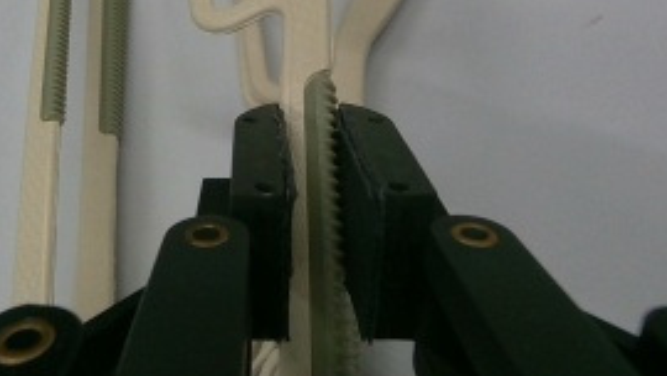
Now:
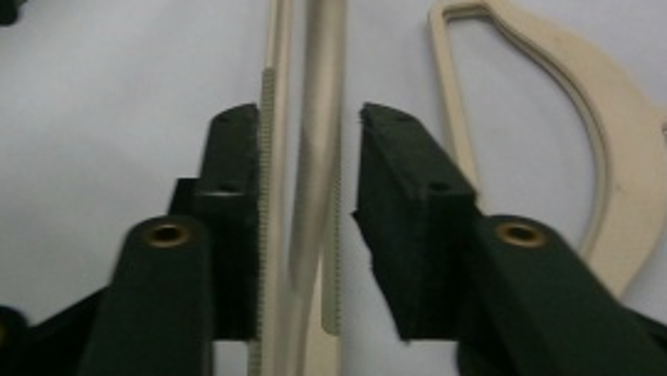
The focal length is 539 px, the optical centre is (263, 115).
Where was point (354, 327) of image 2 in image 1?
[135, 127]
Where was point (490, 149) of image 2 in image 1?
out of view
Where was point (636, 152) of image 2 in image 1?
out of view
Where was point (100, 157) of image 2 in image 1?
out of view
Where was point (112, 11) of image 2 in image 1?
out of view
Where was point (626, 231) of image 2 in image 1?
out of view
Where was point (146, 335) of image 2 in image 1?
on the gripper
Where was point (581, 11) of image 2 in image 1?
out of view
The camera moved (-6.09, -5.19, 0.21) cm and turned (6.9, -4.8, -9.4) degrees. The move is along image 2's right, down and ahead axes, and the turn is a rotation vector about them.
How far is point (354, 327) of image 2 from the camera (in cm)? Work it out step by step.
Same point in image 1: (135, 127)
Lens distortion: small
With the camera's turn undone = (135, 127) rotated by (-6.9, 4.8, 9.4) degrees = (175, 174)
Parallax in x = 175 - 354 = -179 px
Pixels from centre = 175 - 263 = -88 px
Depth = (focal length * move right - pixels from centre * move ahead) / parallax = (539 * (-6.09) - (-88) * 0.21) / (-179) = (-3282.51 - (-18.48)) / (-179) = -3264.03 / (-179) = 18.2 cm
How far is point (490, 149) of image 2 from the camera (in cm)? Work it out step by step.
Same point in image 1: out of view, so can't triangulate
Estimated depth ≈ 20.8 cm
